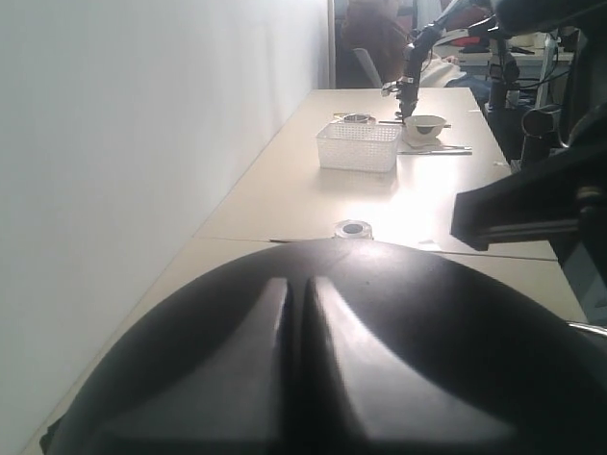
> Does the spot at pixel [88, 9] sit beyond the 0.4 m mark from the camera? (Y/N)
Y
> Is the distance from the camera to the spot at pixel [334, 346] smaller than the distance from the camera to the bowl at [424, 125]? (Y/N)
Y
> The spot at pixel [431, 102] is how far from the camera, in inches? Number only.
67.0
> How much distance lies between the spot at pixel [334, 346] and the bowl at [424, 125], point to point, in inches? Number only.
53.1
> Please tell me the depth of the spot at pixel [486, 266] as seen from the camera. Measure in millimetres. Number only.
803
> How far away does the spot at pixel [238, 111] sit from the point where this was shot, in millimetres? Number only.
1108
